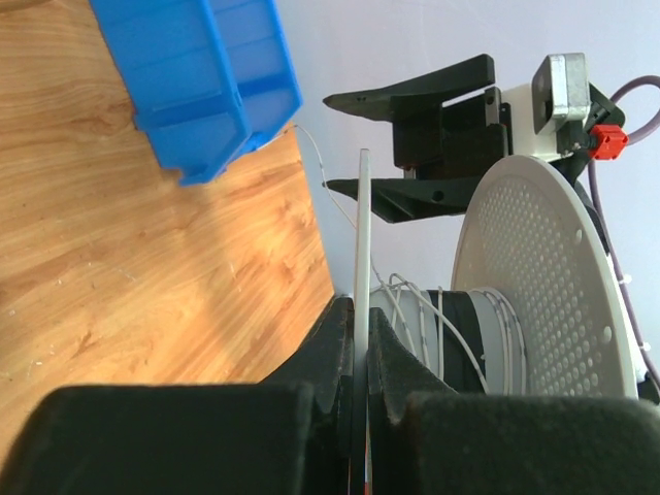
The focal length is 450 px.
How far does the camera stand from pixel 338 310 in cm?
12.6

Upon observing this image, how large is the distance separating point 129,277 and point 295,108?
0.26m

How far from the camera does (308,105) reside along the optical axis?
2.755 ft

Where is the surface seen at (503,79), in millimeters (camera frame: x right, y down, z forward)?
(292, -282, 728)

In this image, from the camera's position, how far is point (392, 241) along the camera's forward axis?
88.6cm

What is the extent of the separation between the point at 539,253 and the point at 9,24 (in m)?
0.39

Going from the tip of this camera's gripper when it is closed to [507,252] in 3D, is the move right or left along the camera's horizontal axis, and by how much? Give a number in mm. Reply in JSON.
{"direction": "right", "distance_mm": 61}

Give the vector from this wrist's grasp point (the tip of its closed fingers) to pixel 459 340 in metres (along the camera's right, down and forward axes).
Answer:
(0.037, 0.014, 0.010)

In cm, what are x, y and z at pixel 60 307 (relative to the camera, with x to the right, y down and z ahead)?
(-19.9, 4.5, 34.3)

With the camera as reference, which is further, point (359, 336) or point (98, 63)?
point (98, 63)

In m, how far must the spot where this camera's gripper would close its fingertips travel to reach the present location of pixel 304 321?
0.59

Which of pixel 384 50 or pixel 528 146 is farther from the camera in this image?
pixel 384 50

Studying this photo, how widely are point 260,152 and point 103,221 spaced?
1.009 feet

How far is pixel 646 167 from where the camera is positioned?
709 mm

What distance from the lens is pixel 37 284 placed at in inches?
12.97

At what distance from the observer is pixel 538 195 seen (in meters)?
0.15

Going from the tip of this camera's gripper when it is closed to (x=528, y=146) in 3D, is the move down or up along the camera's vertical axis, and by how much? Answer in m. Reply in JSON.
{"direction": "up", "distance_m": 0.089}

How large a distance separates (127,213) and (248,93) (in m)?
0.21

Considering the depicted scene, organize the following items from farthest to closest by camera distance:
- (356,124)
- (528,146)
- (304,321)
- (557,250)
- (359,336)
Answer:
(356,124) > (304,321) > (528,146) > (557,250) > (359,336)

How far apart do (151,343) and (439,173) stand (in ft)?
0.99

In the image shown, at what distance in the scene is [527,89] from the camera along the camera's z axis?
0.996 ft

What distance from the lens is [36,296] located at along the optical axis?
1.074ft

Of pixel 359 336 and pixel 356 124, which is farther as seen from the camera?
pixel 356 124

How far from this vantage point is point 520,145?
303 mm

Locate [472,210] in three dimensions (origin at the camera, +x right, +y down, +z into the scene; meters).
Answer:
(0.073, -0.019, 0.224)

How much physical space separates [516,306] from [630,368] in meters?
0.06

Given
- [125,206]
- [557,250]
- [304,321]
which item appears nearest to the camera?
[557,250]
